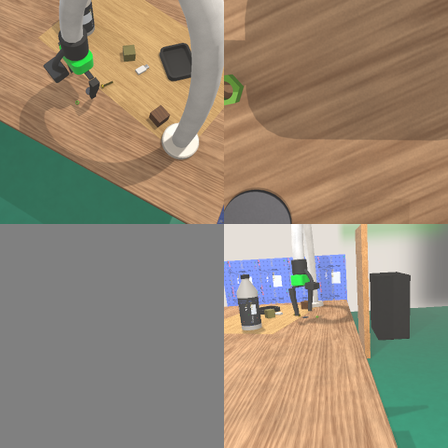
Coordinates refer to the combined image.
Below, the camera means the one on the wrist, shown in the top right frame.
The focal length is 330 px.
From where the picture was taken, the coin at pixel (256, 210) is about 119 mm away.
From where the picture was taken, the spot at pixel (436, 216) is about 120 mm away.
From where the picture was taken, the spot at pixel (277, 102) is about 116 mm away.
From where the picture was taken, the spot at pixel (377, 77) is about 114 mm away.
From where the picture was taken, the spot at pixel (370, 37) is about 112 mm away.
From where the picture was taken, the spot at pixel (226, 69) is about 114 mm away.
